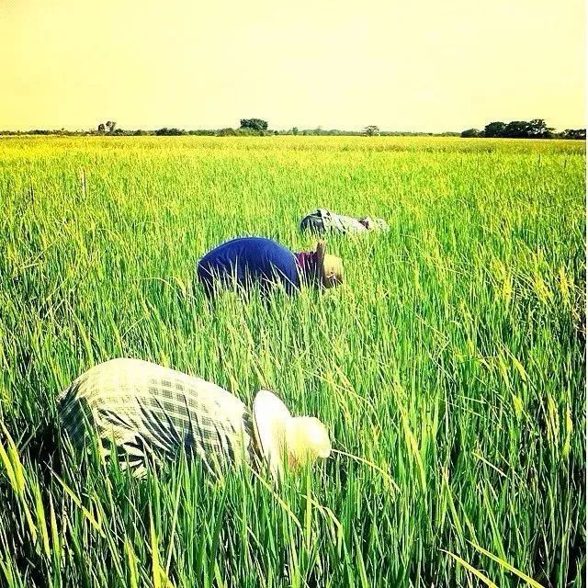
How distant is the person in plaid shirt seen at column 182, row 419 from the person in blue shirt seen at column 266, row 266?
That's roughly 1.27 m.
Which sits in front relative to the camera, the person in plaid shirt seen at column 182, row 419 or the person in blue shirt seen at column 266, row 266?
The person in plaid shirt is closer to the camera.
